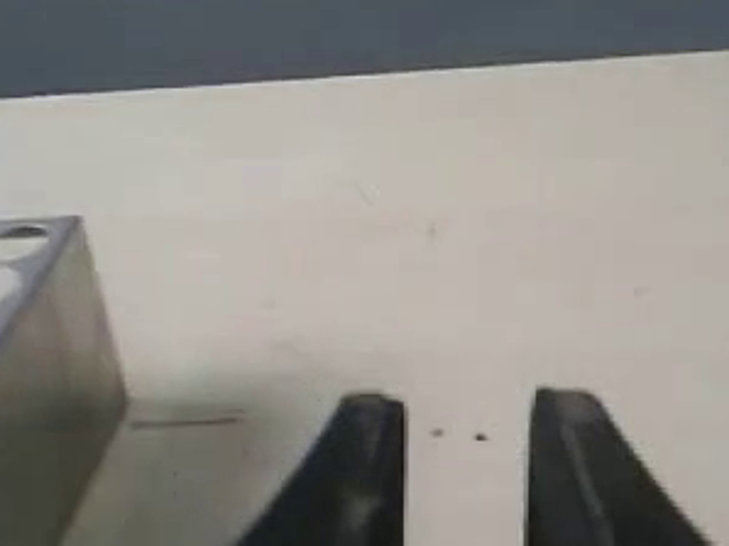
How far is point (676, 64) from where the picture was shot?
2.179 feet

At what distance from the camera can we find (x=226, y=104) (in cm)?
70.4

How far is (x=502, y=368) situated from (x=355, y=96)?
0.869 ft

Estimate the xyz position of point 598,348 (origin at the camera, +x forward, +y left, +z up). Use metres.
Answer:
(0.472, -0.092, -0.030)

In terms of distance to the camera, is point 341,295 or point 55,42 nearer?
point 341,295

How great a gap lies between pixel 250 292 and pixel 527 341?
0.130 metres

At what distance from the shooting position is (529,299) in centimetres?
50.4

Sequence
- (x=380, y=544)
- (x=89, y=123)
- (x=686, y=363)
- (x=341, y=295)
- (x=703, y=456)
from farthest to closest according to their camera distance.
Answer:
(x=89, y=123)
(x=341, y=295)
(x=686, y=363)
(x=703, y=456)
(x=380, y=544)

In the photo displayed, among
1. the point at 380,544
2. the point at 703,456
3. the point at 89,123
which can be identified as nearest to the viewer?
the point at 380,544

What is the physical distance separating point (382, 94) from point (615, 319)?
0.253m

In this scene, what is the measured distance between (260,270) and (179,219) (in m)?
0.071

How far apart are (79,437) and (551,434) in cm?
35.9

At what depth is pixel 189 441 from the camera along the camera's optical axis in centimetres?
46.6

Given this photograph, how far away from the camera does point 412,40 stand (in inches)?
32.08

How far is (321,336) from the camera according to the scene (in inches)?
19.90

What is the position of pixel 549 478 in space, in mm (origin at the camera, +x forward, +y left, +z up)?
(101, -15, -17)

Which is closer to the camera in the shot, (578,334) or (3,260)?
(3,260)

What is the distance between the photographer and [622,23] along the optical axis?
2.611 feet

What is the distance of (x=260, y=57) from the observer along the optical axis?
833 mm

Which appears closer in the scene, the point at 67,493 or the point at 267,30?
the point at 67,493

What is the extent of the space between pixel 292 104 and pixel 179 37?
177 mm

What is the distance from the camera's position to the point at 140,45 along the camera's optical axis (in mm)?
840

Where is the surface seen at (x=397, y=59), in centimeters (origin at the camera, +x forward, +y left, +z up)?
(82.3, -2.2, 14.7)
